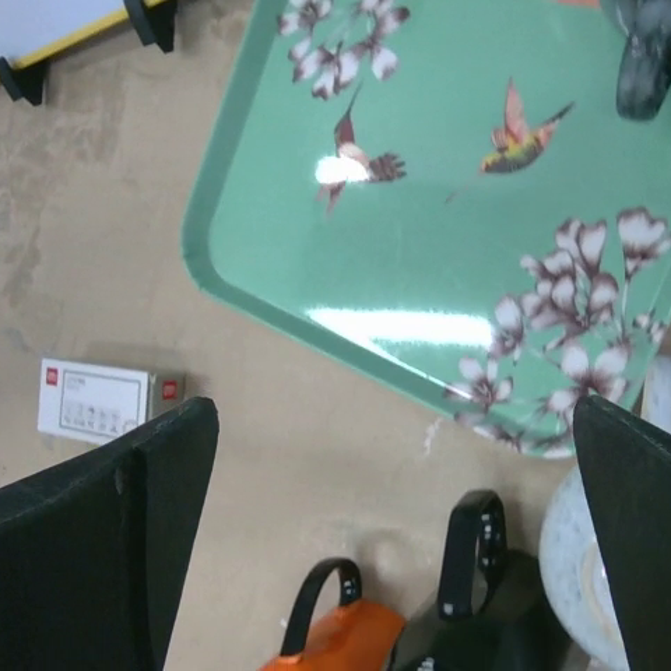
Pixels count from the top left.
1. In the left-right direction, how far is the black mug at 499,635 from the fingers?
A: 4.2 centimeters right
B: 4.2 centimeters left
A
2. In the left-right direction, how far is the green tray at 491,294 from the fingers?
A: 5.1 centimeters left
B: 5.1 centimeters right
B
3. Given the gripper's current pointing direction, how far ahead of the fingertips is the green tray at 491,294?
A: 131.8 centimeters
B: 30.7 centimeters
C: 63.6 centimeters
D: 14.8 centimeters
D
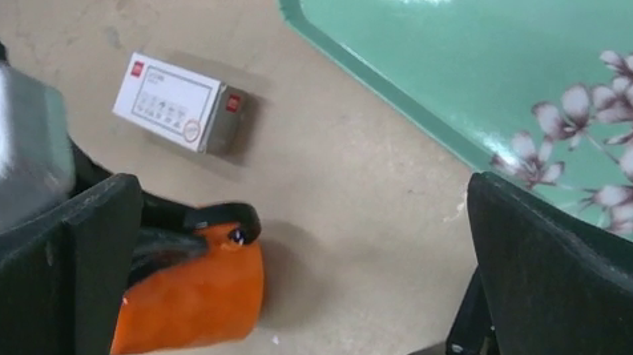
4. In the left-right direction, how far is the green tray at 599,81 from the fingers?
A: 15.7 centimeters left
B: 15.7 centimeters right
B
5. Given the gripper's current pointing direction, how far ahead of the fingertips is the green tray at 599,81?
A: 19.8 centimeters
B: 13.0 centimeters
B
